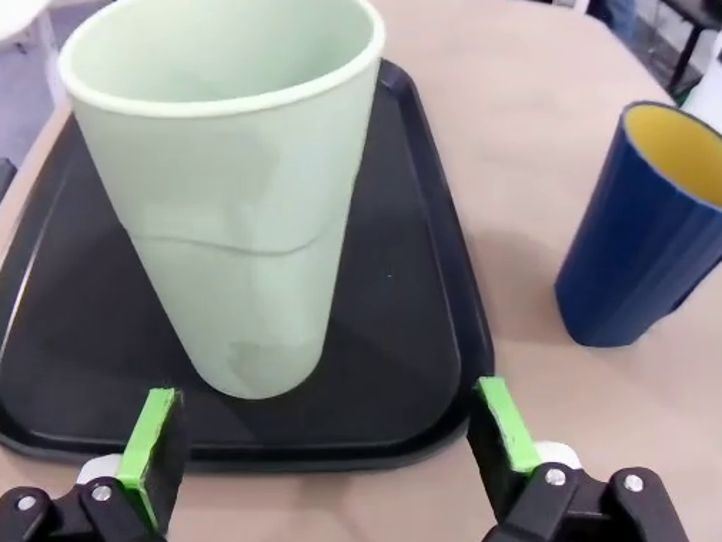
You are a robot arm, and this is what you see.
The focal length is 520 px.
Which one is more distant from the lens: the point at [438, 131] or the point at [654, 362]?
The point at [438, 131]

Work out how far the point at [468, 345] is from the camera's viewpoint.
25.0cm

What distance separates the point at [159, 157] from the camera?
10.5cm

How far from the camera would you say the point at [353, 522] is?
20.0cm

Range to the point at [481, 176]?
34.7cm

